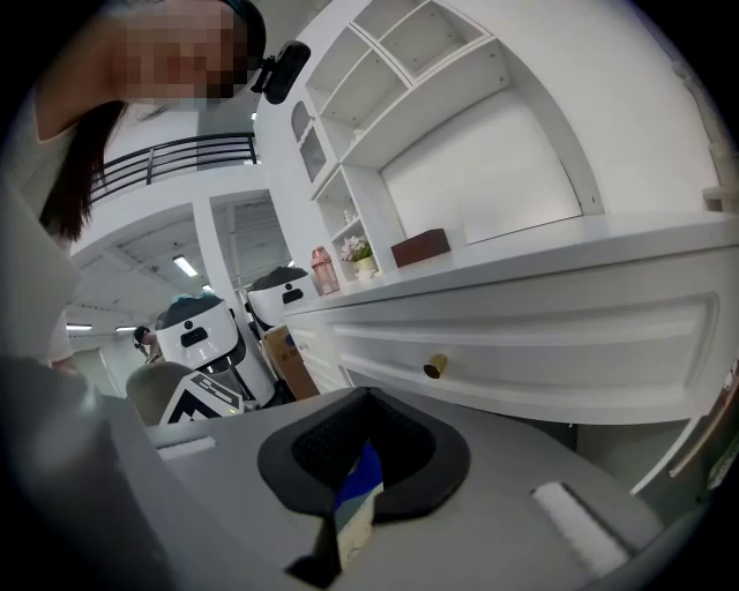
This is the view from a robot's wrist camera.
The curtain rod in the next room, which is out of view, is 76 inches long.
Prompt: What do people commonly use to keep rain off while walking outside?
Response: An umbrella

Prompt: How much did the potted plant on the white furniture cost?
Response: Can't tell from the photo

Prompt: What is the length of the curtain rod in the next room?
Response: The curtain rod is 76 inches long.

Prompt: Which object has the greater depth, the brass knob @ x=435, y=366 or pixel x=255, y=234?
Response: Pixel x=255, y=234

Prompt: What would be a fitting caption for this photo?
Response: A fisheye view of a white desk and shelves, with white-and-black robots standing in the background.

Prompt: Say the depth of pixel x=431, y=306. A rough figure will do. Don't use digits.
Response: One hundred sixty-four millimetres

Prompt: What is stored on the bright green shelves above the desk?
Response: The shelves above the desk are white, not bright green.

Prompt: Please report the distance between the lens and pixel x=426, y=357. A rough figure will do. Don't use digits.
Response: One hundred ninety-three millimetres

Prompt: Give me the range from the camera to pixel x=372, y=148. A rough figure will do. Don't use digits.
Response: Five hundred seventy-six millimetres

